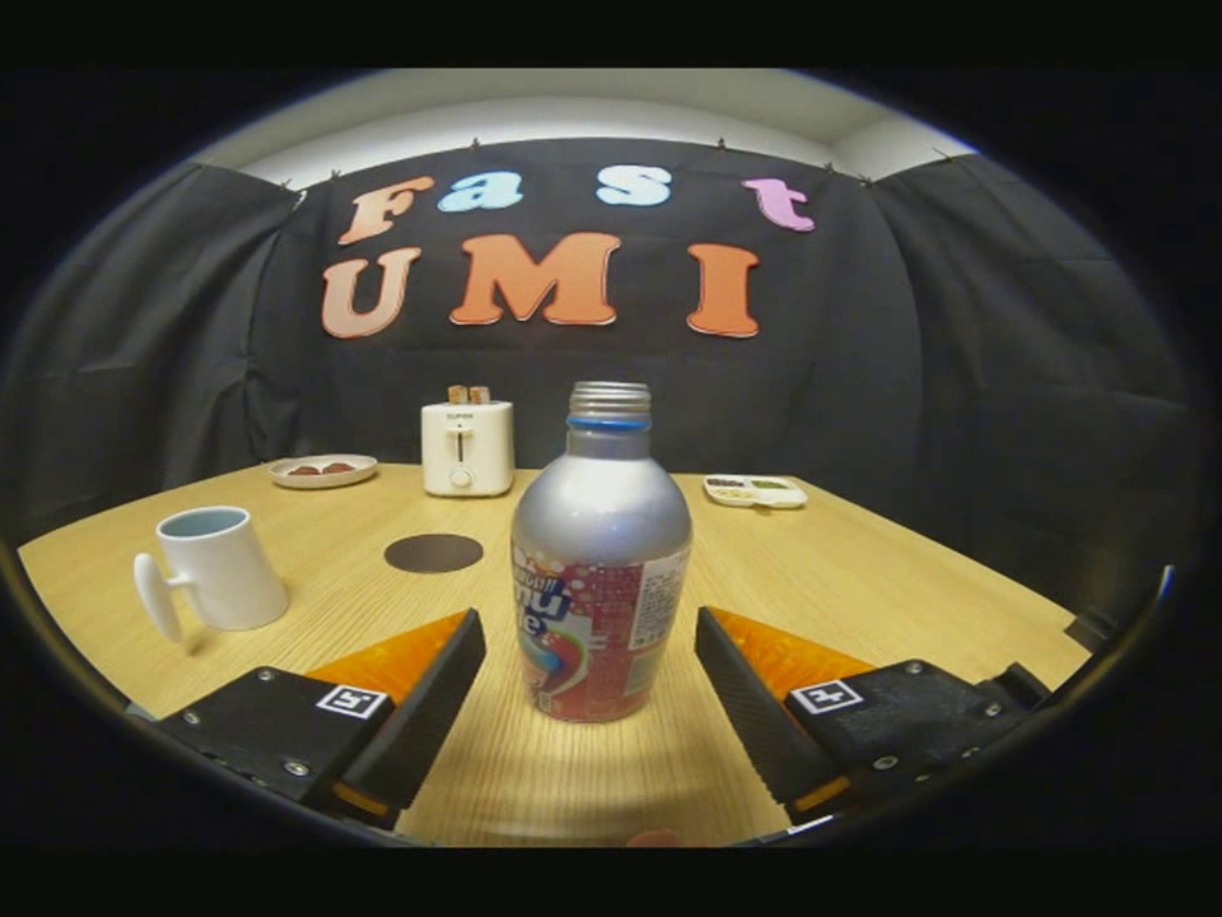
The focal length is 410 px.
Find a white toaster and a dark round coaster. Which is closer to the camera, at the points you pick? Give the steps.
White toaster: pixel (467, 446), depth ≈ 62.6 cm
Dark round coaster: pixel (433, 553), depth ≈ 39.6 cm
Compare the depths: 39.6 < 62.6
Answer: dark round coaster
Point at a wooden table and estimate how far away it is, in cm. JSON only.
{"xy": [871, 586], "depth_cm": 31.0}
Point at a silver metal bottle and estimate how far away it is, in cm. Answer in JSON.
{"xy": [600, 561], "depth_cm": 13.7}
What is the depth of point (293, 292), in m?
0.889
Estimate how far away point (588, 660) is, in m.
0.151
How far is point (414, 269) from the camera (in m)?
0.859
